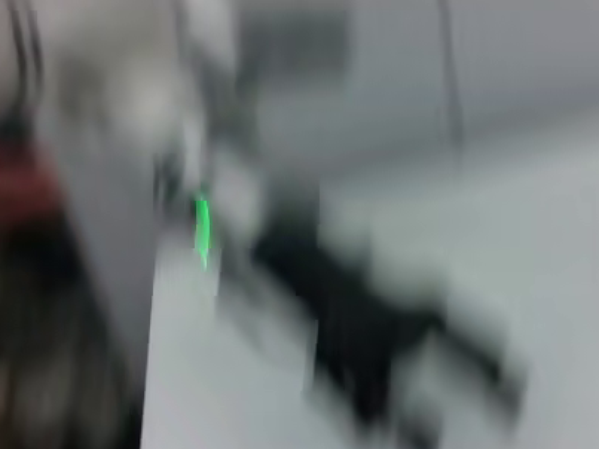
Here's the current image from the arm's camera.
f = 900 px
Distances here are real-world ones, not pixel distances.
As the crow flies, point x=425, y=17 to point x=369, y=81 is 0.08m.
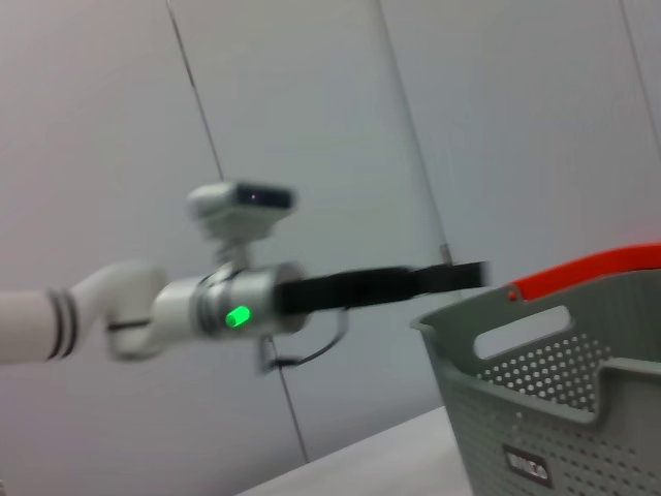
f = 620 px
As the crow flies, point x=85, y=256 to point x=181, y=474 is 0.34m.
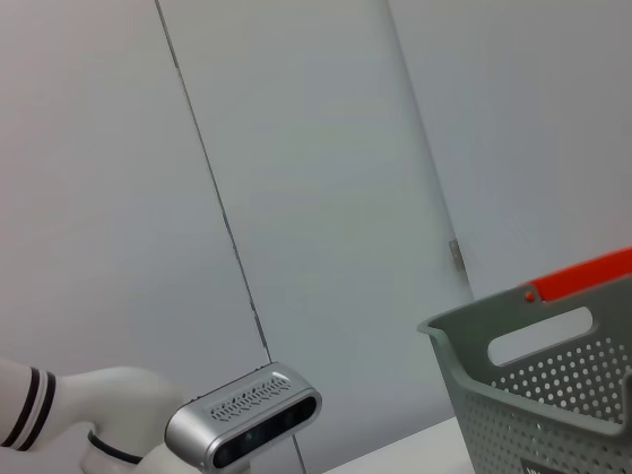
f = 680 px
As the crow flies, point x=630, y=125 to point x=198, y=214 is 0.53m.
